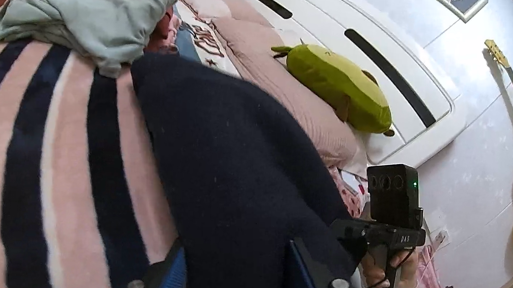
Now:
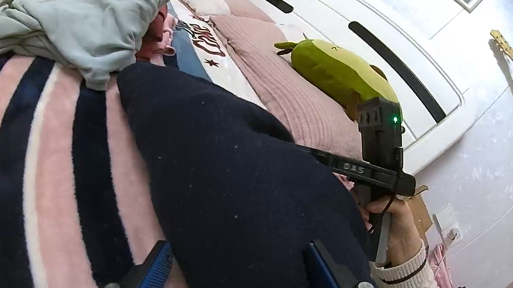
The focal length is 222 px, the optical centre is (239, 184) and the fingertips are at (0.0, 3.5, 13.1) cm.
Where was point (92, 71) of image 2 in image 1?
[106, 59]
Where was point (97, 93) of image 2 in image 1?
[109, 80]
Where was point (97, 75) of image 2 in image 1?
[111, 64]
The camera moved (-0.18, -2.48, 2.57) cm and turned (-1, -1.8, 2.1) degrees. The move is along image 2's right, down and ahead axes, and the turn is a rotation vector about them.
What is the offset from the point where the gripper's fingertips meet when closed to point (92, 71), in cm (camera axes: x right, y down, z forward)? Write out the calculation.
Match in image 1: (106, 59)
Lens distortion: large, but it has little effect on this depth
Corrected for the turn = (106, 59) rotated by (1, 1.8, -2.1) degrees = (110, 61)
Parallax in x = 110 - 92 = 18 px
Pixels from centre = 110 - 239 = -129 px
Depth = (focal length * move right - pixels from centre * move ahead) / parallax = (222 * (-0.18) - (-129) * 2.57) / 18 = (-39.96 - (-331.53)) / 18 = 291.57 / 18 = 16.2 cm
Right of the camera: about -14.6 cm
Down from the camera: about -11.3 cm
Offset = (right, down, depth) - fingertips = (-14.6, -11.3, 16.2) - (0.0, 3.5, 13.1) = (-14.6, -14.8, 3.1) cm
Between the fingers? no
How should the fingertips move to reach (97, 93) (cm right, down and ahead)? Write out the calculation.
Match in image 1: (109, 80)
Lens distortion: large, but it has little effect on this depth
Corrected for the turn = (109, 80) rotated by (1, 1.8, -2.1) degrees = (113, 82)
Parallax in x = 113 - 97 = 16 px
Pixels from centre = 113 - 239 = -126 px
Depth = (focal length * move right - pixels from centre * move ahead) / parallax = (222 * (-0.18) - (-126) * 2.57) / 16 = (-39.96 - (-323.82)) / 16 = 283.86 / 16 = 17.7 cm
Right of the camera: about -14.3 cm
Down from the camera: about -9.2 cm
Offset = (right, down, depth) - fingertips = (-14.3, -9.2, 17.7) - (0.0, 3.5, 13.1) = (-14.3, -12.7, 4.6) cm
Between the fingers? no
